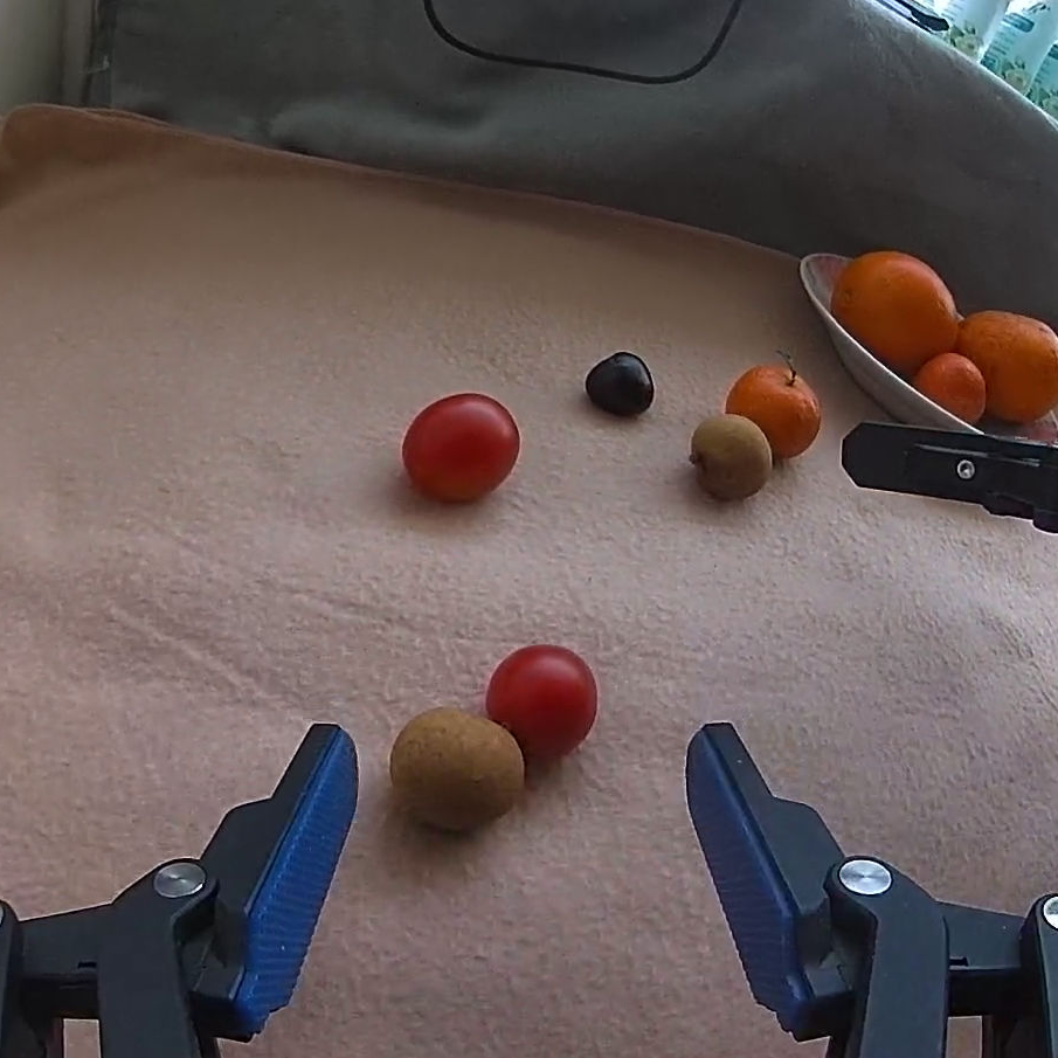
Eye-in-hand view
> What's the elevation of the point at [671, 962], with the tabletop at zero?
0.0 centimeters.
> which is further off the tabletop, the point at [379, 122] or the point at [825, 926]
The point at [825, 926].
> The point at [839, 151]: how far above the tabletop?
9.4 centimeters.
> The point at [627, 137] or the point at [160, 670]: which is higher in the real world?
The point at [627, 137].
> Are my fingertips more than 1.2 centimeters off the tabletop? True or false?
True.
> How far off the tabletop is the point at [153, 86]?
5.0 centimeters.
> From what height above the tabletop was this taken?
13.8 centimeters.
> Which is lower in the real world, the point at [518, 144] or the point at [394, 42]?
The point at [518, 144].
